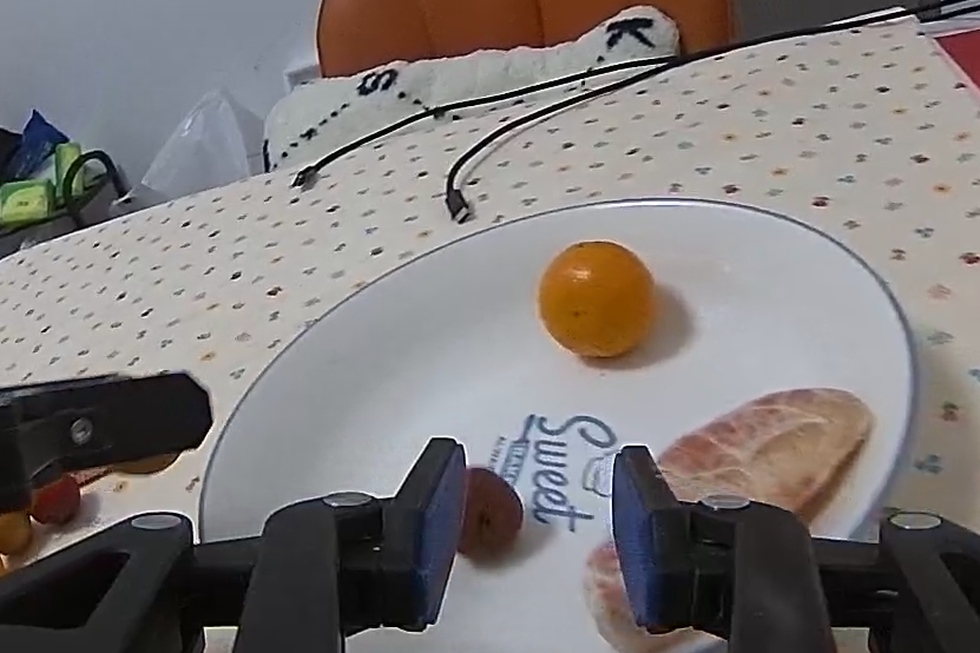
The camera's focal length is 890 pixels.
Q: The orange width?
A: 3.9 cm.
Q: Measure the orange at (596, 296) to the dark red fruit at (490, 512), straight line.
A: 8.3 cm.
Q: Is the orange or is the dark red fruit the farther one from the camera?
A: The orange.
